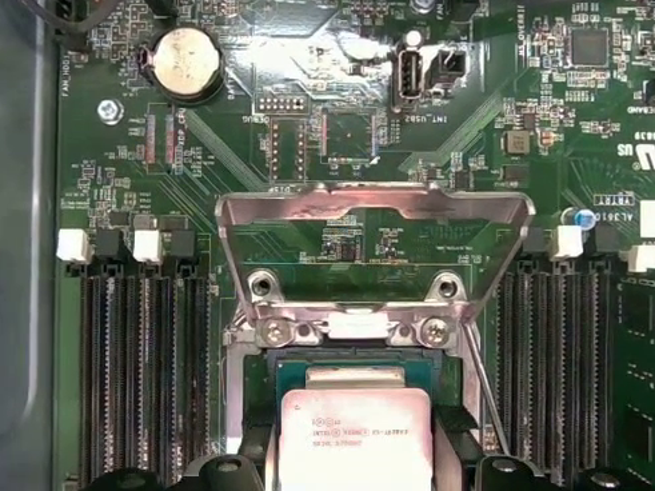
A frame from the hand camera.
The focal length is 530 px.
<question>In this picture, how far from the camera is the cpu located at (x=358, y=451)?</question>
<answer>0.147 m</answer>
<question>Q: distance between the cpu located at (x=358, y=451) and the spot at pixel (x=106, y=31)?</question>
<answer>0.145 m</answer>
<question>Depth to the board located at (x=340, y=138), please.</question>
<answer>0.160 m</answer>
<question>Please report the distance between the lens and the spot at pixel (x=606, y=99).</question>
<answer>0.161 m</answer>
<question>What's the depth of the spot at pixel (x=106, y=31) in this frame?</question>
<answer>0.158 m</answer>
